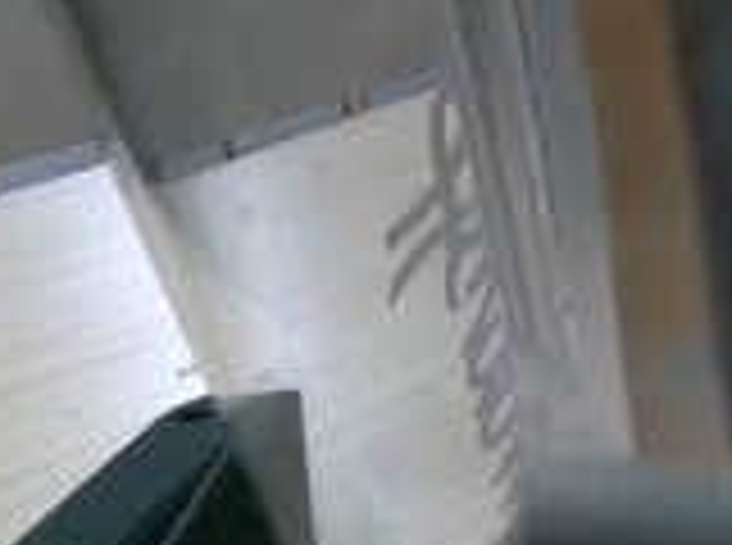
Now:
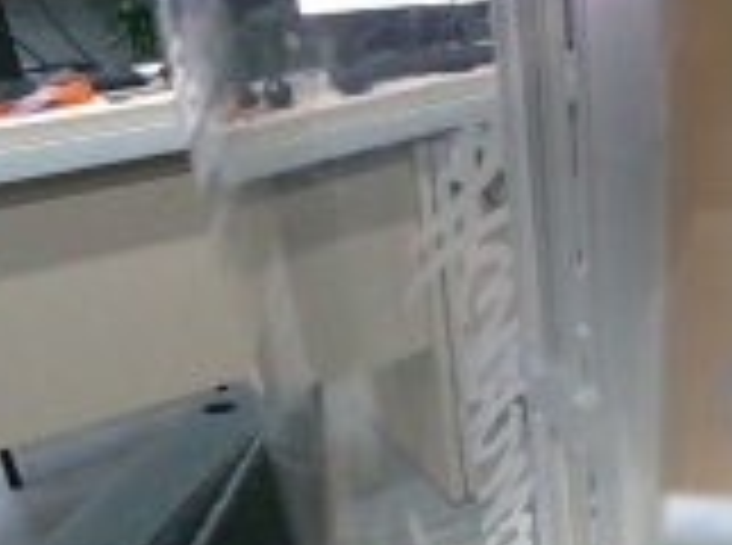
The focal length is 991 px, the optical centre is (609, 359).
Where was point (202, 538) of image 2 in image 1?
on the gripper
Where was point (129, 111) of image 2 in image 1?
out of view
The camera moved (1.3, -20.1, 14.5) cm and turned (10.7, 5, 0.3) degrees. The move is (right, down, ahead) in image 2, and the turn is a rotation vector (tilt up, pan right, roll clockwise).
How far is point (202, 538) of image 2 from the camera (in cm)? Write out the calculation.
Same point in image 1: it moves with the camera, so can't triangulate
Depth ≈ 7.5 cm
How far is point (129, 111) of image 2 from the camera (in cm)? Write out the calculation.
Same point in image 1: out of view, so can't triangulate
Depth ≈ 125.7 cm
